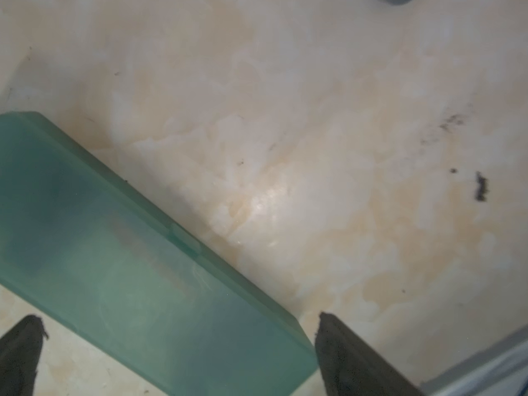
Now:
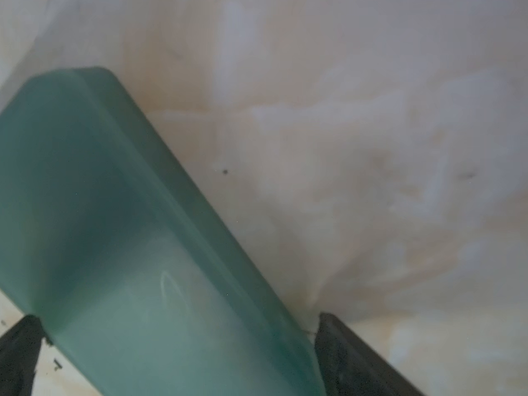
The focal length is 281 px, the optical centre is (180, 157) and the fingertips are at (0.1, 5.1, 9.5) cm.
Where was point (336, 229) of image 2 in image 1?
[207, 197]
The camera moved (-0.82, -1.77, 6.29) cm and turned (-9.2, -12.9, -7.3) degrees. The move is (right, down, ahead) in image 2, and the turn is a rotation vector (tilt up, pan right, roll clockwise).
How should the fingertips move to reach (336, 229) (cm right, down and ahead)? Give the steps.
Same point in image 1: (207, 197)
Lens distortion: small
With the camera's turn undone = (207, 197) rotated by (9.2, 12.9, 7.3) degrees = (270, 160)
Parallax in y = 160 - 229 = -69 px
Pixels from centre = 160 - 157 = 3 px
Depth = (focal length × move down - pixels from centre × move ahead) / parallax = (281 × (-1.77) - 3 × 6.29) / (-69) = (-497.37 - 18.87) / (-69) = -516.24 / (-69) = 7.5 cm
Right of the camera = (x - centre x) × depth / focal length = (336 - 180) × 7.5 / 281 = 4.2 cm
Down from the camera = (y - centre y) × depth / focal length = (229 - 157) × 7.5 / 281 = 1.9 cm
Offset = (right, down, depth) - fingertips = (4.2, 1.9, 7.5) - (0.1, 5.1, 9.5) = (4.1, -3.2, -2.0) cm
Between the fingers? no
